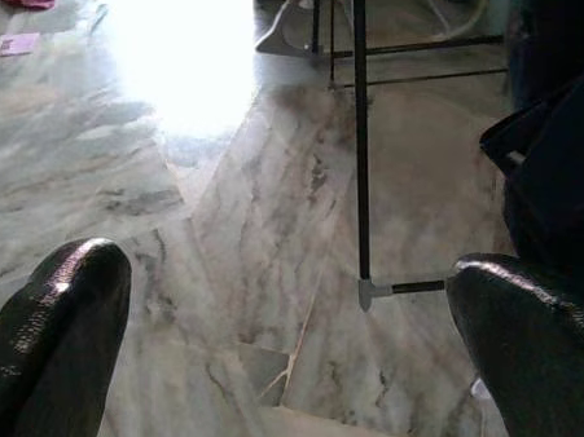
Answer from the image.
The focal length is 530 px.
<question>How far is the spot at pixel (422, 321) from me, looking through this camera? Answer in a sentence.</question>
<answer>In camera coordinates, the spot at pixel (422, 321) has a depth of 0.9 m.</answer>
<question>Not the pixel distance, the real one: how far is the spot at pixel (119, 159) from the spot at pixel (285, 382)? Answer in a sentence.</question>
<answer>The 3D distance between the spot at pixel (119, 159) and the spot at pixel (285, 382) comes to 0.7 m.</answer>
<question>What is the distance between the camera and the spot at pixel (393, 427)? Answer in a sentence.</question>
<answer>The estimated depth of the spot at pixel (393, 427) from the camera is 0.8 m.</answer>
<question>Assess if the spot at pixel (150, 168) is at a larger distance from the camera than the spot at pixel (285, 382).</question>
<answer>Yes.</answer>
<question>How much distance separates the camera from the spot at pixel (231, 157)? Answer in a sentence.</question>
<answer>The spot at pixel (231, 157) lies at roughly 1.3 m from the camera.</answer>
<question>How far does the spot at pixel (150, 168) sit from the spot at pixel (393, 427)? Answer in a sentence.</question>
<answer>The distance of the spot at pixel (393, 427) from the spot at pixel (150, 168) is about 0.8 m.</answer>
